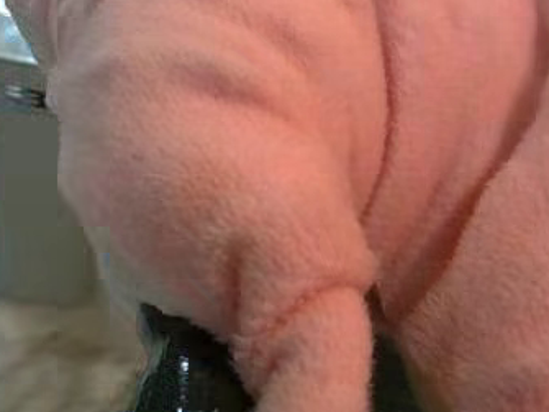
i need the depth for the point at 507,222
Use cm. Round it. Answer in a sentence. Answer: From the viewpoint of this photo, the point at 507,222 is 9 cm away.
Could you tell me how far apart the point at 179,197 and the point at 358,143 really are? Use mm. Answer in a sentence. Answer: A string stretched from the point at 179,197 to the point at 358,143 would measure 34 mm.
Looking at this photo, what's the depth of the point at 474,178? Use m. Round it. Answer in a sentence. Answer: Along the camera's viewing axis, the point at 474,178 is 0.10 m out.
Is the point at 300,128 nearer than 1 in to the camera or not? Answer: no
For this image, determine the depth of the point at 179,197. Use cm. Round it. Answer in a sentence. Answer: From the viewpoint of this photo, the point at 179,197 is 7 cm away.
